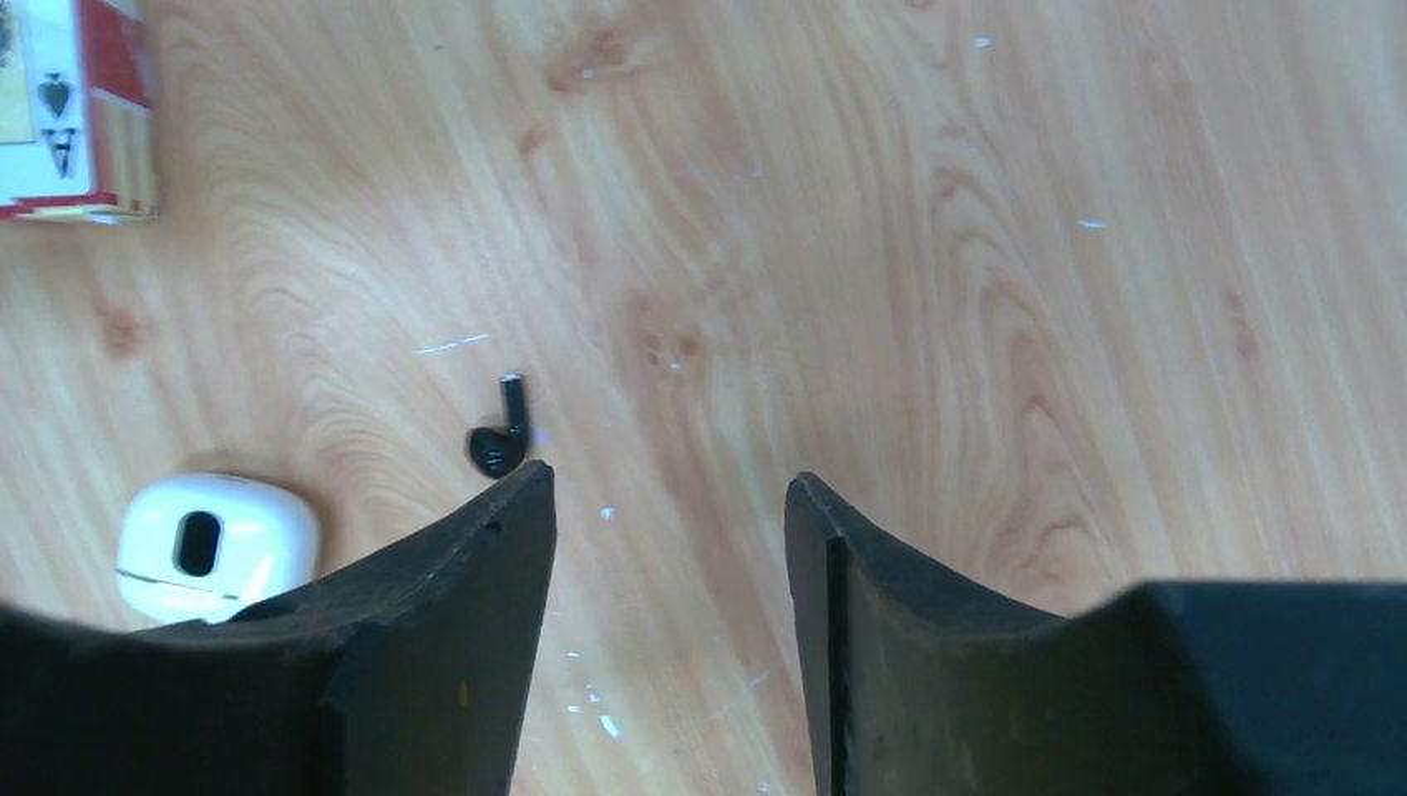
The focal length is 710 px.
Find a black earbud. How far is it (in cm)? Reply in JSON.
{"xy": [495, 446], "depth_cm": 22.0}
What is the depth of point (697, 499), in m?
0.23
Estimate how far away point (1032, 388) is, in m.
0.22
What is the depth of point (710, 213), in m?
0.22
